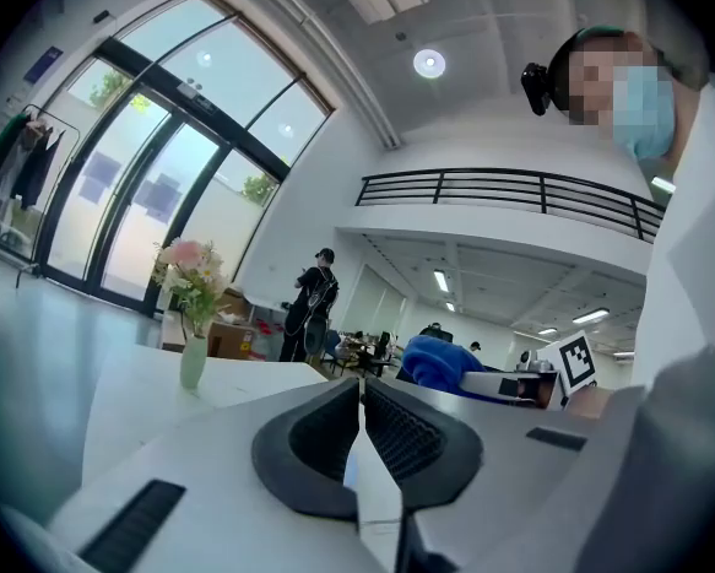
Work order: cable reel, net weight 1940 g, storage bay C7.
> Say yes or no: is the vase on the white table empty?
No, the vase has flowers in it.
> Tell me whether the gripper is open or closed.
Closed, or very nearly so
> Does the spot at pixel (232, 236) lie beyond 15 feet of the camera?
no
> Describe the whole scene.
This is a bright, high-ceilinged indoor space with tall glass doors on the left and a railed upper level. A white table with a vase of flowers stands near the gripper, and a person wearing a face mask is close by on the right. Farther back, a person in dark clothes stands near some boxes, with a work area behind.
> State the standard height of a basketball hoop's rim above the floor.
10 feet (about 3.05 m)
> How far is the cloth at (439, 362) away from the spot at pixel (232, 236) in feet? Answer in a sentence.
A straight line from the cloth at (439, 362) to the spot at pixel (232, 236) would be 9.4 feet long.
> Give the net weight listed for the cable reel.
1940 g
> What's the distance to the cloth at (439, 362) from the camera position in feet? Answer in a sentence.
In this image, the depth of the cloth at (439, 362) is roughly 0.7 feet.
